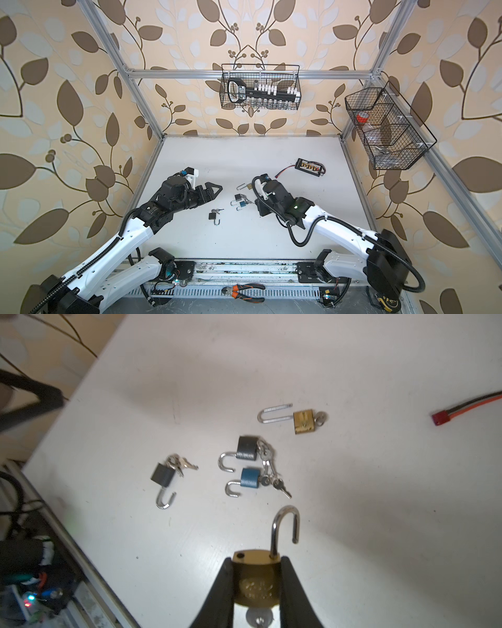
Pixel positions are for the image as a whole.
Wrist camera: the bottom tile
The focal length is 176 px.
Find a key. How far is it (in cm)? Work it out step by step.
Location: (259, 616)
Edge pixels: (245, 617), (273, 617)
Apparent size = 273 − 245 = 28 px
Physical size ≈ 1.4 cm
Depth = focal length × physical size ÷ apparent size = 176 × 1.4 ÷ 28 = 8.8 cm
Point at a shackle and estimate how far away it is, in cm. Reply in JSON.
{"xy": [275, 529], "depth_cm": 10.6}
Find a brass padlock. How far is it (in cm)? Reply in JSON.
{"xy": [255, 585], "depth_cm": 8.2}
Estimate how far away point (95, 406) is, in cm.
39.6
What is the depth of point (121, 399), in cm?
37.7
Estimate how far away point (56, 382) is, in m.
0.45
